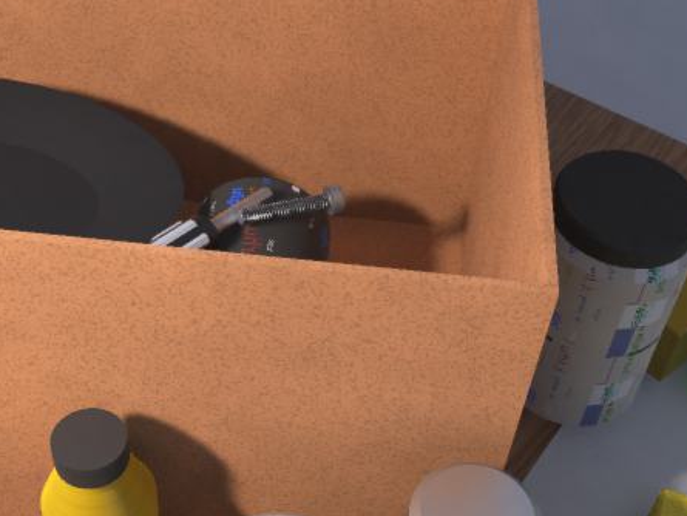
Would point column 36, row 319 be more than 80 cm from the camera in this shot? True or false?
Answer:
false
what depth is point column 666, row 391 at
In cm, please.
Answer:
65
Point column 165, row 454 — depth in cm?
Answer:
49
distance camera point column 79, row 155
In cm, please.
Answer:
61
Which is the more distant of point column 493, row 261 and point column 442, row 346?
Answer:
point column 493, row 261
how far between point column 442, row 346 and point column 165, row 454
In cm, please.
Answer:
14
please estimate depth for point column 224, row 129
In cm, please.
Answer:
69
